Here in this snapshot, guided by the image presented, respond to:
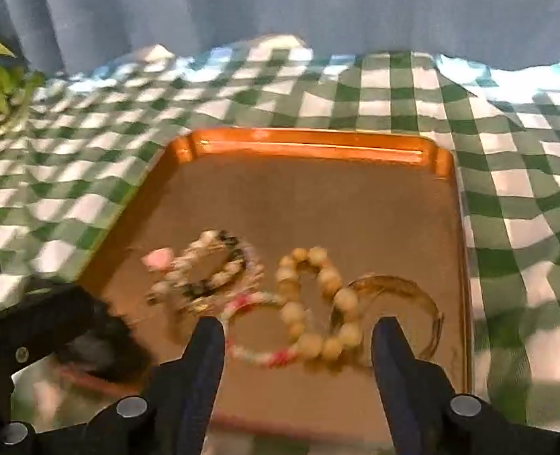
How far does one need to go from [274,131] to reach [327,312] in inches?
7.46

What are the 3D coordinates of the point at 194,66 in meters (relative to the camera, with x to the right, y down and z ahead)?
(-0.126, -0.231, 0.558)

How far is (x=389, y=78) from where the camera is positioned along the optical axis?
427 mm

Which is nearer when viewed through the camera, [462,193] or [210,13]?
[462,193]

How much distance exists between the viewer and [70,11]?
507mm

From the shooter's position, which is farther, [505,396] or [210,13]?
[210,13]

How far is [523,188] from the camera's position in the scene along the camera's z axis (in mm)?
285

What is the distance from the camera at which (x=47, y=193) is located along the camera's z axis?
14.65 inches

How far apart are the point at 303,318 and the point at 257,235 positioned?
88 millimetres

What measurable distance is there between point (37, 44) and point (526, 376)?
759 millimetres

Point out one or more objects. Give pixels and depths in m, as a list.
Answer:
- tan beads (320, 302): 0.240 m

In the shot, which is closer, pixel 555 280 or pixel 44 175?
pixel 555 280

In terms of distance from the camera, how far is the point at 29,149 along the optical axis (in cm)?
45.1

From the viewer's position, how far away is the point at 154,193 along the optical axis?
343 millimetres

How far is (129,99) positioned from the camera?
1.676 feet

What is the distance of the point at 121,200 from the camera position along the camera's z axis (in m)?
0.343

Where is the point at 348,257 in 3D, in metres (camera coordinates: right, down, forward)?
(0.045, 0.020, 0.266)

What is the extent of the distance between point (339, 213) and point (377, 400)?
146 millimetres
